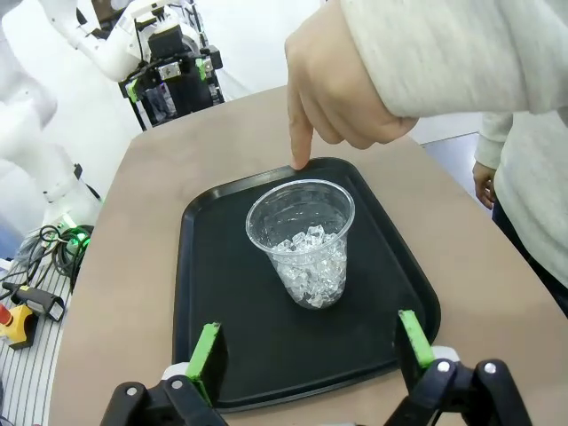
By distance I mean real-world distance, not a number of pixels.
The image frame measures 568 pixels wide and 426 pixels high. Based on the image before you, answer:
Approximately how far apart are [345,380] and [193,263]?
0.240 meters

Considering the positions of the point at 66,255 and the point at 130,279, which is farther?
the point at 66,255

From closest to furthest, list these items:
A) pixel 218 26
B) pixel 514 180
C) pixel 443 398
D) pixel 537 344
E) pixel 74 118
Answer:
pixel 443 398, pixel 537 344, pixel 514 180, pixel 74 118, pixel 218 26

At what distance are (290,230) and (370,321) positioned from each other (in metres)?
0.118

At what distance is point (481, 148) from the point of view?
0.512 m

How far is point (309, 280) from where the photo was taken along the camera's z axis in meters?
0.282

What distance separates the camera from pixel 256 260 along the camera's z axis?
376 mm

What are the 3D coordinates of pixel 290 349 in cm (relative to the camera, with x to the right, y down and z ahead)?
(0.6, 12.0, 28.5)

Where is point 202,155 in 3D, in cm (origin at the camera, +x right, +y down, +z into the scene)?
(-16.1, -13.3, 60.5)

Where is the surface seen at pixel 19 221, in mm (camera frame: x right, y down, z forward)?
(-1843, -10, 1665)

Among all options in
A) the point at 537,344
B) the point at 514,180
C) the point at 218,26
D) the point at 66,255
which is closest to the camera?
the point at 537,344

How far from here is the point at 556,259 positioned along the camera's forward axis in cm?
32.2

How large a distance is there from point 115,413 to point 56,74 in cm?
177.1

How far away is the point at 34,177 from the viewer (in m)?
0.565

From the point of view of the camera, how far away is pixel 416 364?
98 mm

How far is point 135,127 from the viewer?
153.4 centimetres

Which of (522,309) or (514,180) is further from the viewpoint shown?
(514,180)

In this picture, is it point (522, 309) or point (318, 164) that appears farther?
point (318, 164)

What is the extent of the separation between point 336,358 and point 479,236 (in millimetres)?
222

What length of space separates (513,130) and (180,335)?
0.535 metres

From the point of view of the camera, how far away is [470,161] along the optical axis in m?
1.784

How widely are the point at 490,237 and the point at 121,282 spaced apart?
19.05 inches

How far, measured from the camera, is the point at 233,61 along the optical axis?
211.6 cm
